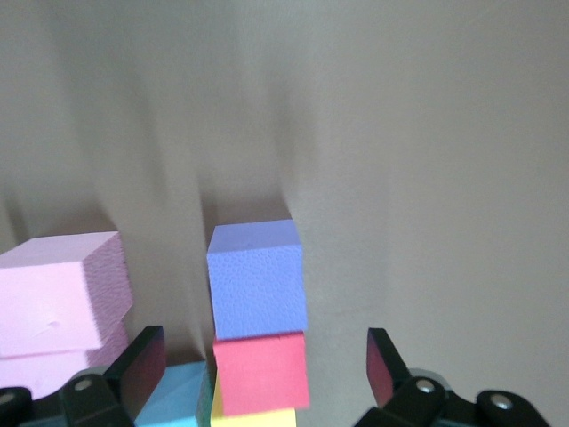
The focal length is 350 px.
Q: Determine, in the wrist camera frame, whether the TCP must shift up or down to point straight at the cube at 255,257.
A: Up
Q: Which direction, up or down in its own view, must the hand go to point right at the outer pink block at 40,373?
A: Down
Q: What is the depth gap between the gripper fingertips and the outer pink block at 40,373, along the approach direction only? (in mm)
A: 51 mm
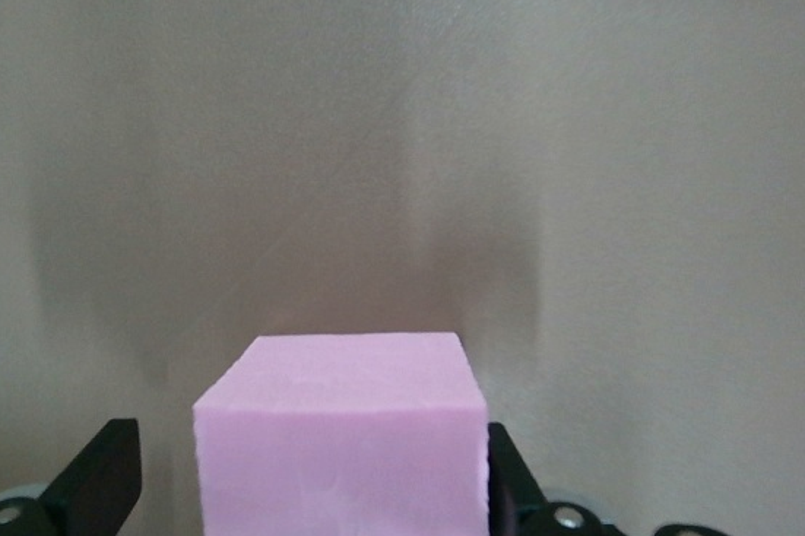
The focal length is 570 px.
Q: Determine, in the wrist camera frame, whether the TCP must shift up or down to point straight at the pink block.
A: Up
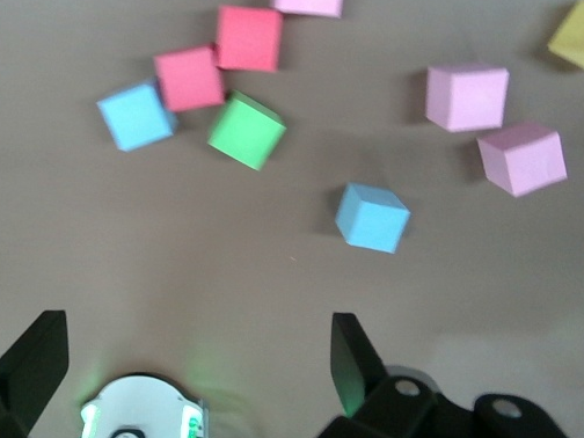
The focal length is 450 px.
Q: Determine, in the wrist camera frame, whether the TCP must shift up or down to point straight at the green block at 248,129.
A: Up
